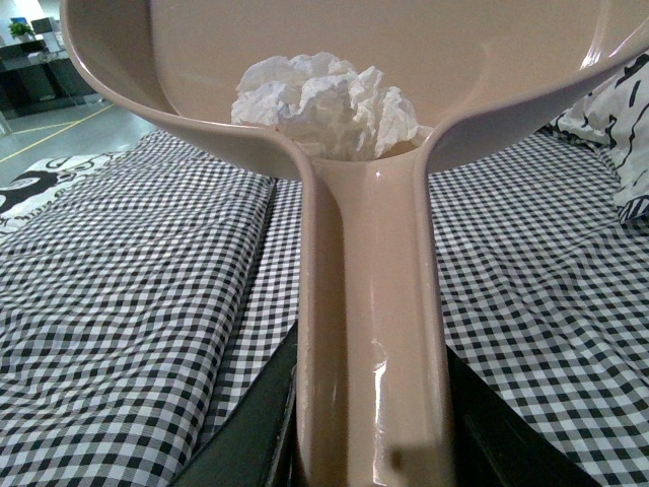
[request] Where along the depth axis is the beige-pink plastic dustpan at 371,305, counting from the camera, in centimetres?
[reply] 9.1
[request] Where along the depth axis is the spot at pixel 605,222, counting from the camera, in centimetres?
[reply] 67.6
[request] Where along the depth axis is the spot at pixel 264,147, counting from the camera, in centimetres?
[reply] 10.1
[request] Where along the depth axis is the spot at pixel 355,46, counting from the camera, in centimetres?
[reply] 18.0
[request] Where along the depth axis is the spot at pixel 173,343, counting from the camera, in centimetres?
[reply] 49.1
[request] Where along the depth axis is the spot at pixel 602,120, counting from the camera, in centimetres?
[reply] 86.0
